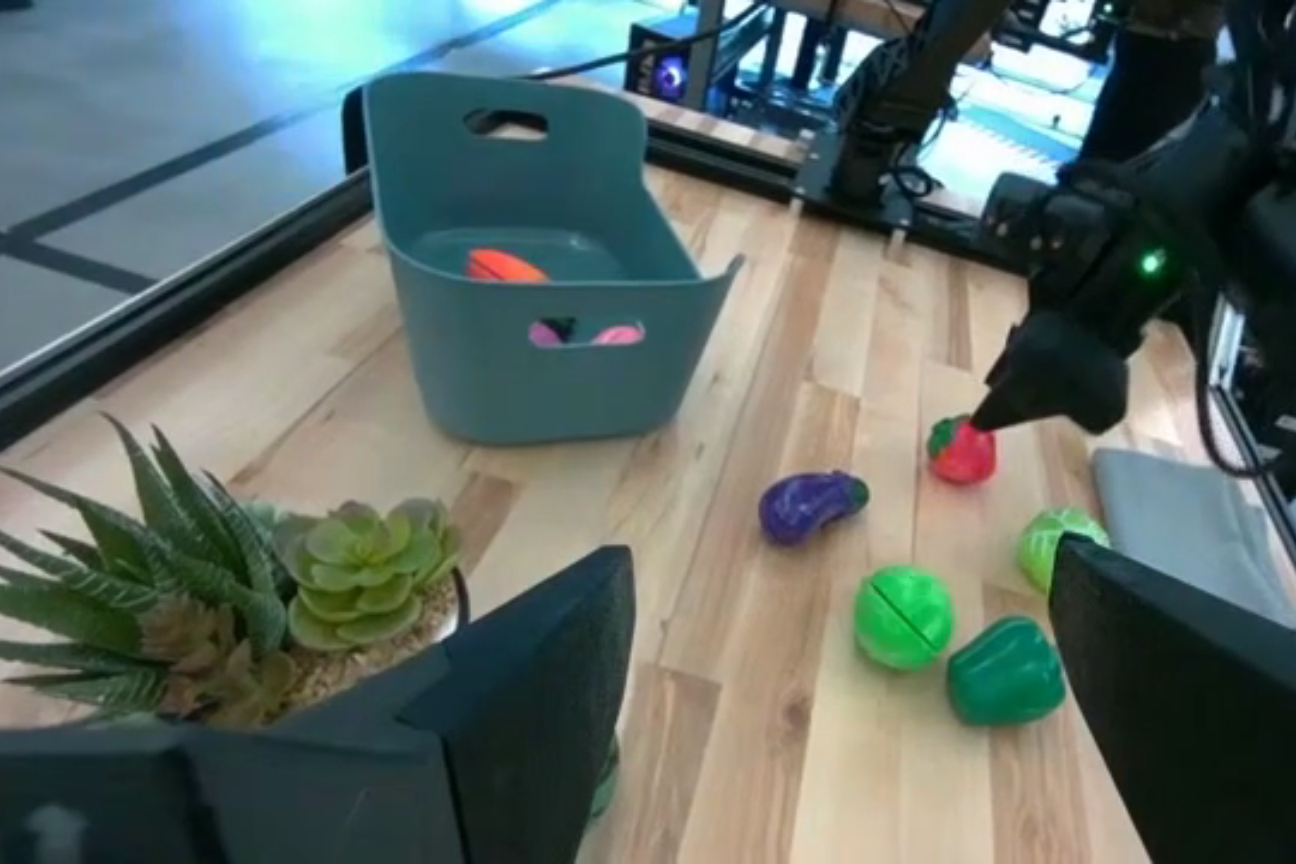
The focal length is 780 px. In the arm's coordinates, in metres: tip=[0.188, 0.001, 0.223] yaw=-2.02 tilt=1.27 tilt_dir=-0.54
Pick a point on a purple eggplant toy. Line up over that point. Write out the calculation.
Purple eggplant toy: pixel (824, 495)
Spot straight below the gripper: below the picture
Offset right in the picture ≈ 0.077 m
Offset up in the picture ≈ 0.252 m
Picture right, in the arm's axes = (cos(yaw), sin(yaw)) = (cos(-2.02), sin(-2.02)) = (-0.434, -0.901)
Picture up, in the arm's axes = (-sin(yaw), cos(yaw)) = (0.901, -0.434)
Move = offset right × picture right + offset up × picture up = 0.077 × (-0.434, -0.901) + 0.252 × (0.901, -0.434) = (0.194, -0.179) m
Goal = tip + move = (0.188, 0.001) + (0.194, -0.179) = (0.382, -0.178) m
Length of the move = √(0.194² + (-0.179)²) = 0.264 m
Lined up already (within 0.02 m)? 0.264 ≥ 0.02, so no
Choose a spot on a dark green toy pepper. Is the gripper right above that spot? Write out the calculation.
Dark green toy pepper: pixel (1006, 687)
Spot straight below the gripper: below the picture
Offset right in the picture ≈ 0.161 m
Offset up in the picture ≈ 0.141 m
Picture right, in the arm's axes = (cos(yaw), sin(yaw)) = (cos(-2.02), sin(-2.02)) = (-0.434, -0.901)
Picture up, in the arm's axes = (-sin(yaw), cos(yaw)) = (0.901, -0.434)
Move = offset right × picture right + offset up × picture up = 0.161 × (-0.434, -0.901) + 0.141 × (0.901, -0.434) = (0.057, -0.206) m
Goal = tip + move = (0.188, 0.001) + (0.057, -0.206) = (0.245, -0.205) m
Length of the move = √(0.057² + (-0.206)²) = 0.214 m
Lined up (within 0.02 m)? 0.214 ≥ 0.02, so no
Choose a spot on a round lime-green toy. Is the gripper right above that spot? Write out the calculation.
Round lime-green toy: pixel (906, 610)
Spot straight below the gripper: below the picture
Offset right in the picture ≈ 0.110 m
Offset up in the picture ≈ 0.167 m
Picture right, in the arm's axes = (cos(yaw), sin(yaw)) = (cos(-2.02), sin(-2.02)) = (-0.434, -0.901)
Picture up, in the arm's axes = (-sin(yaw), cos(yaw)) = (0.901, -0.434)
Move = offset right × picture right + offset up × picture up = 0.110 × (-0.434, -0.901) + 0.167 × (0.901, -0.434) = (0.103, -0.172) m
Goal = tip + move = (0.188, 0.001) + (0.103, -0.172) = (0.291, -0.171) m
Length of the move = √(0.103² + (-0.172)²) = 0.200 m
Lined up (within 0.02 m)? 0.200 ≥ 0.02, so no
